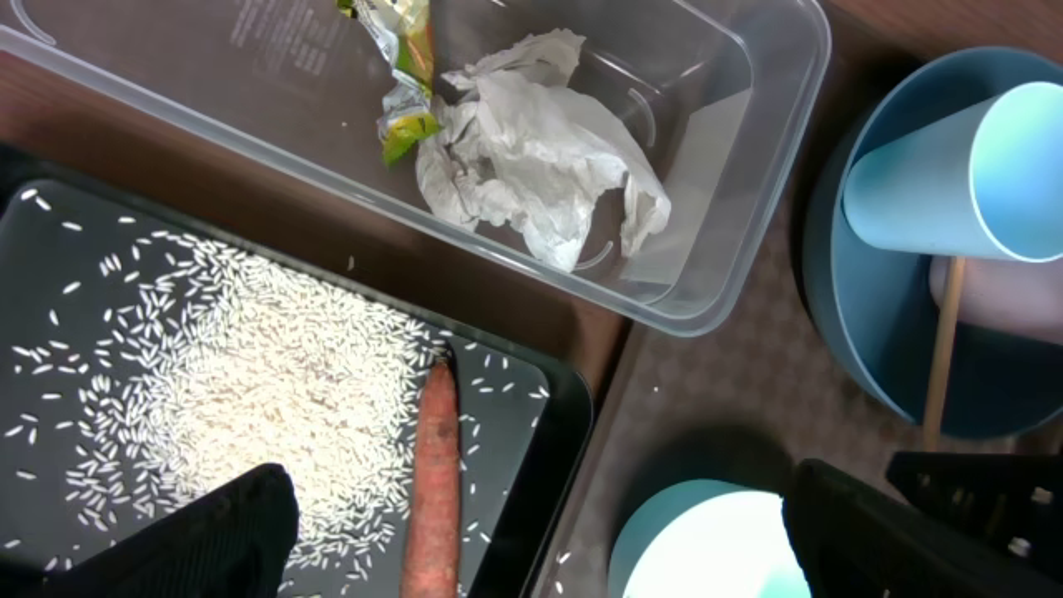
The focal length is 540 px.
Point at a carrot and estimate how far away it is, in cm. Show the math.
Position in the image: (429, 567)
Endpoints: (413, 480), (456, 483)
Size in pixels = sqrt((456 - 413)^2 + (483 - 480)^2) = 43 px
Physical size ≈ 2.0 cm
Distance = focal length * physical size / size in pixels = 540 * 2.0 / 43 = 25.1 cm
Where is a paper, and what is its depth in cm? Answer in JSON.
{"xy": [533, 150], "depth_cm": 21.4}
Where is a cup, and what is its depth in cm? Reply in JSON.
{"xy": [954, 191], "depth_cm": 22.9}
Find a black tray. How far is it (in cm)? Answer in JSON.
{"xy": [522, 489], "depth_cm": 27.6}
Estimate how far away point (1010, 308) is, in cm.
27.2
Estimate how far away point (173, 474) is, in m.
0.24
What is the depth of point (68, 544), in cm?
23.2
